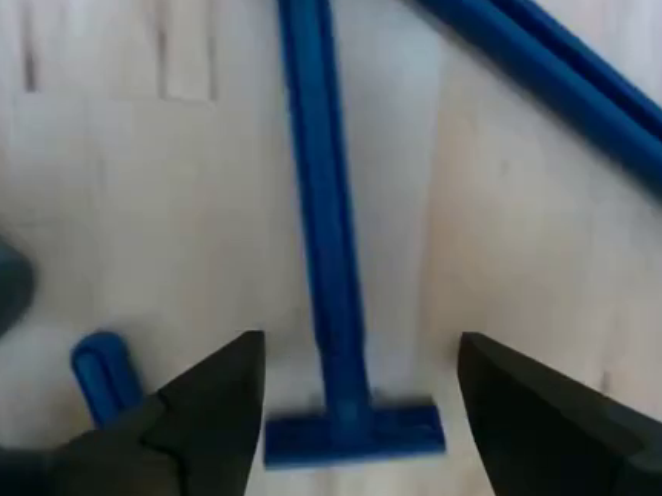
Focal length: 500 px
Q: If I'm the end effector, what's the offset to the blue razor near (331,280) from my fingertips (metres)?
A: Left by 0.007 meters, up by 0.017 meters and forward by 0.001 meters.
